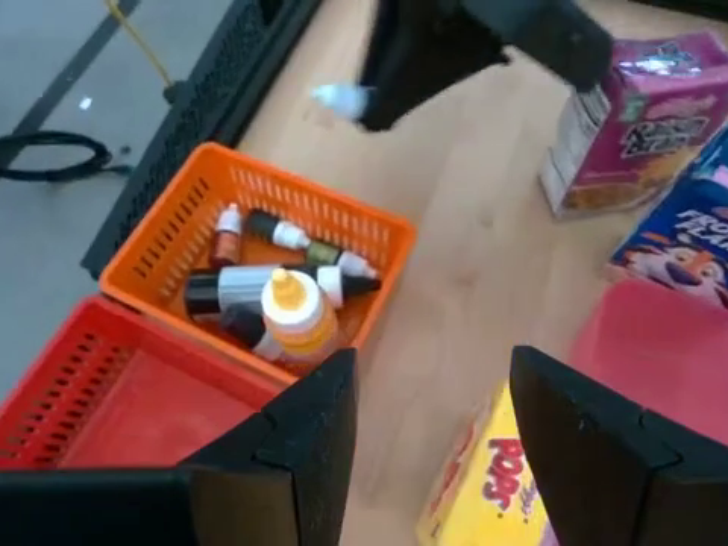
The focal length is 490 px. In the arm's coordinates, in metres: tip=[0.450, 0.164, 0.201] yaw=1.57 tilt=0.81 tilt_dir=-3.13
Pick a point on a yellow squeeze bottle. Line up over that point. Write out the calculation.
Yellow squeeze bottle: at (299, 313)
Going straight down, the gripper lands at: (407, 462)
Error right in the image ≈ -0.051 m
Error up in the image ≈ 0.054 m
Image right, in the arm's axes = (cos(yaw), sin(yaw)) = (cos(1.57), sin(1.57)) = (0.001, 1.000)
Image up, in the arm's axes = (-sin(yaw), cos(yaw)) = (-1.000, 0.001)
Move = error right * image right + error up * image up = -0.051 * (0.001, 1.000) + 0.054 * (-1.000, 0.001) = (-0.054, -0.051) m
Goal = tip + move = (0.450, 0.164) + (-0.054, -0.051) = (0.396, 0.113) m
Length of the move = sqrt((-0.054)^2 + (-0.051)^2) = 0.074 m
Already lined up (within 0.02 m)? 0.074 >= 0.02, so no
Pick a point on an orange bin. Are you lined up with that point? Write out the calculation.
Orange bin: at (222, 176)
Going straight down, the gripper lands at: (407, 462)
Error right in the image ≈ -0.122 m
Error up in the image ≈ 0.174 m
Image right, in the arm's axes = (cos(yaw), sin(yaw)) = (cos(1.57), sin(1.57)) = (0.001, 1.000)
Image up, in the arm's axes = (-sin(yaw), cos(yaw)) = (-1.000, 0.001)
Move = error right * image right + error up * image up = -0.122 * (0.001, 1.000) + 0.174 * (-1.000, 0.001) = (-0.174, -0.122) m
Goal = tip + move = (0.450, 0.164) + (-0.174, -0.122) = (0.276, 0.042) m
Length of the move = sqrt((-0.174)^2 + (-0.122)^2) = 0.213 m
Lined up (within 0.02 m)? 0.213 >= 0.02, so no
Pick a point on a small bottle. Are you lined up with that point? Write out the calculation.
Small bottle: at (276, 229)
Going straight down, the gripper lands at: (407, 462)
Error right in the image ≈ -0.086 m
Error up in the image ≈ 0.144 m
Image right, in the arm's axes = (cos(yaw), sin(yaw)) = (cos(1.57), sin(1.57)) = (0.001, 1.000)
Image up, in the arm's axes = (-sin(yaw), cos(yaw)) = (-1.000, 0.001)
Move = error right * image right + error up * image up = -0.086 * (0.001, 1.000) + 0.144 * (-1.000, 0.001) = (-0.144, -0.086) m
Goal = tip + move = (0.450, 0.164) + (-0.144, -0.086) = (0.306, 0.078) m
Length of the move = sqrt((-0.144)^2 + (-0.086)^2) = 0.168 m
Lined up (within 0.02 m)? 0.168 >= 0.02, so no
